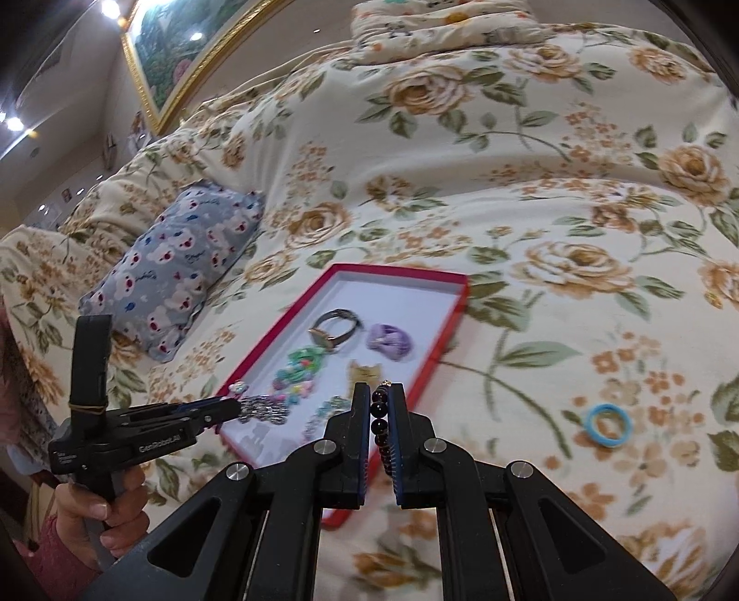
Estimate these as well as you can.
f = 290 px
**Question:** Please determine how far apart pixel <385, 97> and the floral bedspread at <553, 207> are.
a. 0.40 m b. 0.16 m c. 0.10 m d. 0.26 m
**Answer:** a

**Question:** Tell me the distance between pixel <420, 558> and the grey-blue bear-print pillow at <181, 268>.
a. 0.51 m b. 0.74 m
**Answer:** b

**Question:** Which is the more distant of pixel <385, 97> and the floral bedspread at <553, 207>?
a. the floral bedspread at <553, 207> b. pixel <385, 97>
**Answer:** b

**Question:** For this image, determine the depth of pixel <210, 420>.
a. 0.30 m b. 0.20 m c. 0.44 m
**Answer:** b

